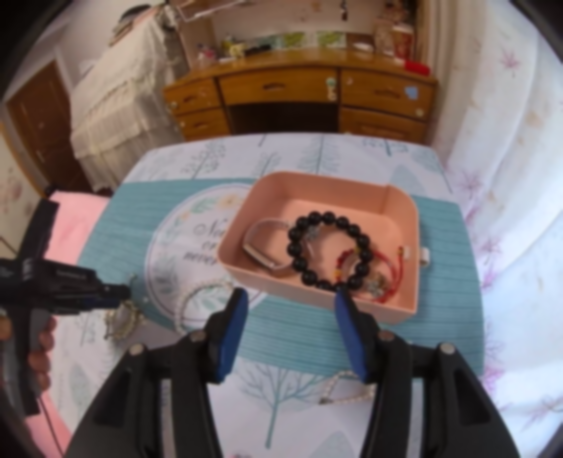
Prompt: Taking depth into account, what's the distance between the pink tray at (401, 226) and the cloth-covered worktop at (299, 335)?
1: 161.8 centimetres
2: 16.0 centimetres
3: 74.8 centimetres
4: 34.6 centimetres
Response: 2

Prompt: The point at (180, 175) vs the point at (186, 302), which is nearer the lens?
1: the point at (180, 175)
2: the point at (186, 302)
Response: 2

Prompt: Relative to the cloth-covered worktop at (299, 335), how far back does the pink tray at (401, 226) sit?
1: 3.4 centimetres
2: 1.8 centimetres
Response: 1

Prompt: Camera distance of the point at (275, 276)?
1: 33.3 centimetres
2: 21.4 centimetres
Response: 2

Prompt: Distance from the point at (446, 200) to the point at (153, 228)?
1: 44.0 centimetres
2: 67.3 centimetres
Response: 1

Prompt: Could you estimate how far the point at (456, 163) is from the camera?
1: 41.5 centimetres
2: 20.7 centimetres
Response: 1

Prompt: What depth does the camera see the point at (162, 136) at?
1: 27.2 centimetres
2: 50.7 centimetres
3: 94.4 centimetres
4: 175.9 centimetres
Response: 3

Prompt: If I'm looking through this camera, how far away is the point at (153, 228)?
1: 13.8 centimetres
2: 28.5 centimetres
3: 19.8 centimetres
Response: 2

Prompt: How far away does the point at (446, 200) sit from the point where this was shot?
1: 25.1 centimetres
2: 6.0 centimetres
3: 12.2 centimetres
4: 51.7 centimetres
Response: 1

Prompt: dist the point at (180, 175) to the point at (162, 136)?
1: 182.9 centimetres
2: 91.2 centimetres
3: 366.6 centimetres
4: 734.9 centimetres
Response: 2

